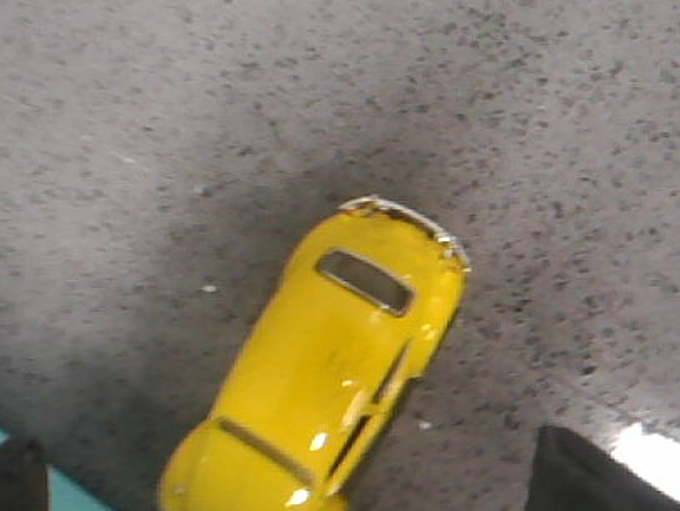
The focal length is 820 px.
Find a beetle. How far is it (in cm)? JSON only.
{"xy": [314, 389], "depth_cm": 19.7}
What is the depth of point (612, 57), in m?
0.227
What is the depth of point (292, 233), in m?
0.241
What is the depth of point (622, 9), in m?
0.228
